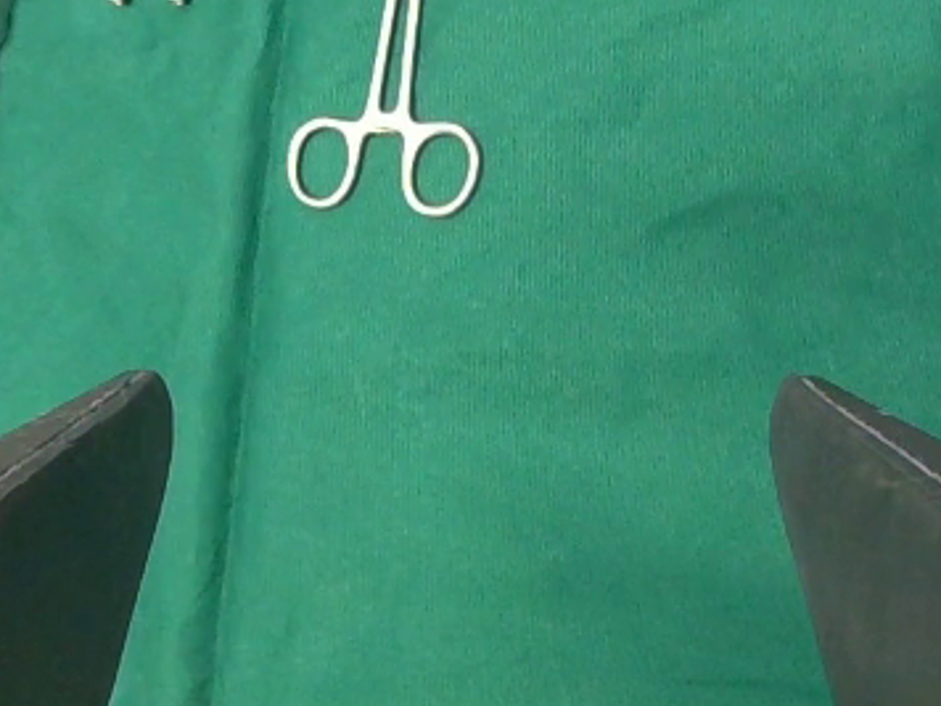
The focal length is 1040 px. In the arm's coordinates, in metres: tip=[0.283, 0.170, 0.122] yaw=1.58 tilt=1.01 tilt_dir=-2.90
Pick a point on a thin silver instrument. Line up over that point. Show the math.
Thin silver instrument: pixel (384, 120)
Going straight down, the gripper lands at: (624, 370)
Error right in the picture ~ -0.065 m
Error up in the picture ~ 0.070 m
Picture right, in the arm's axes = (cos(yaw), sin(yaw)) = (cos(1.58), sin(1.58)) = (-0.009, 1.000)
Picture up, in the arm's axes = (-sin(yaw), cos(yaw)) = (-1.000, -0.009)
Move = error right * picture right + error up * picture up = -0.065 * (-0.009, 1.000) + 0.070 * (-1.000, -0.009) = (-0.069, -0.066) m
New position = tip + move = (0.283, 0.170) + (-0.069, -0.066) = (0.214, 0.104) m
Distance to move = sqrt((-0.069)**2 + (-0.066)**2) = 0.095 m
Lined up before moving (within 0.02 m)? 0.095 >= 0.02, so no
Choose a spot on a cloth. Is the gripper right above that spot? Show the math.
Cloth: pixel (873, 9)
Going straight down, the gripper lands at: (624, 370)
Error right in the picture ~ 0.063 m
Error up in the picture ~ 0.088 m
Picture right, in the arm's axes = (cos(yaw), sin(yaw)) = (cos(1.58), sin(1.58)) = (-0.009, 1.000)
Picture up, in the arm's axes = (-sin(yaw), cos(yaw)) = (-1.000, -0.009)
Move = error right * picture right + error up * picture up = 0.063 * (-0.009, 1.000) + 0.088 * (-1.000, -0.009) = (-0.089, 0.062) m
New position = tip + move = (0.283, 0.170) + (-0.089, 0.062) = (0.194, 0.232) m
Distance to move = sqrt((-0.089)**2 + 0.062**2) = 0.108 m
Lined up (within 0.02 m)? 0.108 >= 0.02, so no
